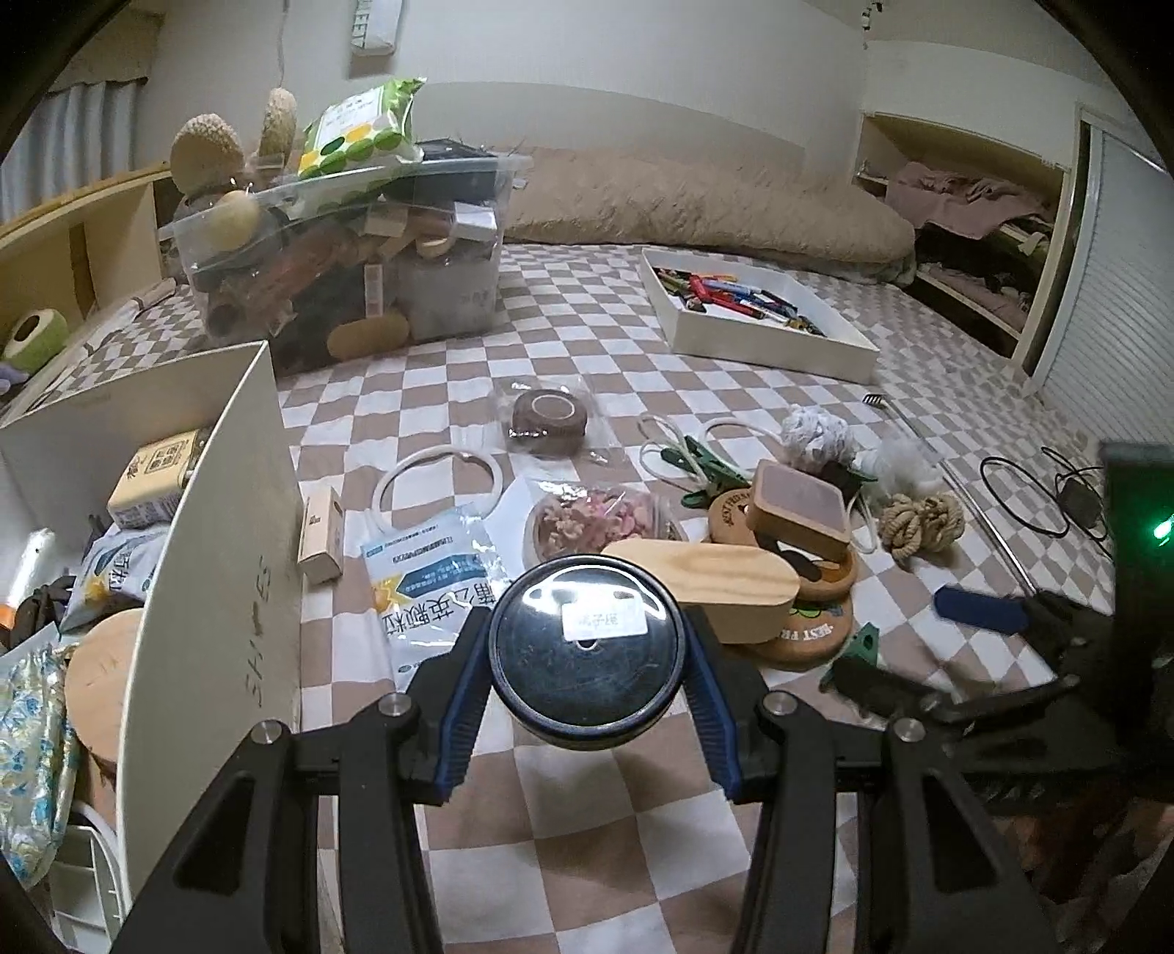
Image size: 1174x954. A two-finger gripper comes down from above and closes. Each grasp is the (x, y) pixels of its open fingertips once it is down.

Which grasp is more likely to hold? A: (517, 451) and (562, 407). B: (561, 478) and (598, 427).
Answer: A

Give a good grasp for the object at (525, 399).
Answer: [[482, 422], [601, 445]]

